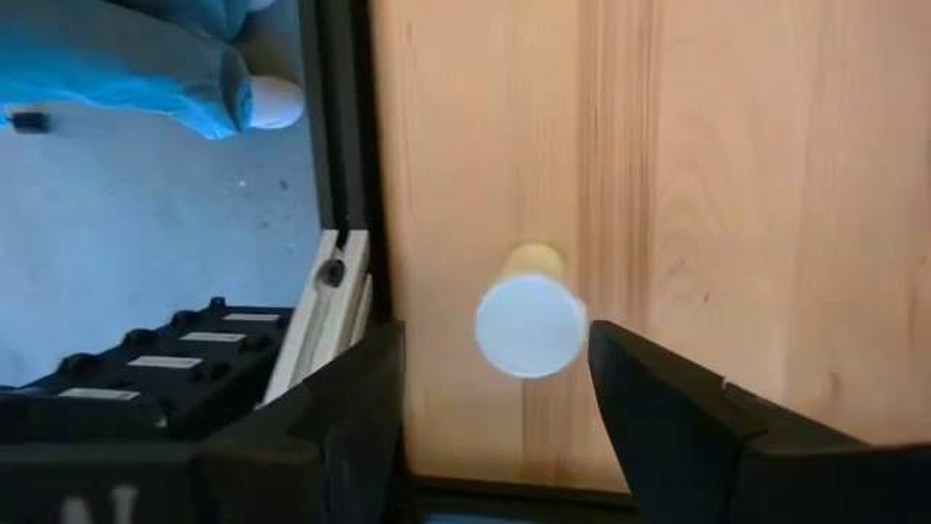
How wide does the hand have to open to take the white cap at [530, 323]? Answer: 0.026 m.
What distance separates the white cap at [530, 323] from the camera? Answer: 0.112 m.
